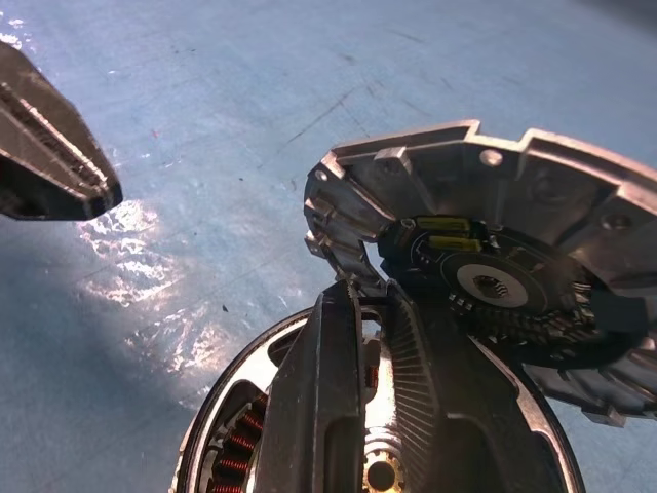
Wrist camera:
[request] Tell me the distance from the viewpoint to the surface at (414, 415).
1: 9.9 cm 2: 6.8 cm
[reply] 2: 6.8 cm
[request] Judge whether the surface at (70, 427) lies more than 7.7 cm away from the camera.
1: Yes 2: No
[reply] 1: Yes
[request] Please tell me the depth of the surface at (326, 257) as seen from the camera.
1: 5.6 cm 2: 10.1 cm
[reply] 2: 10.1 cm
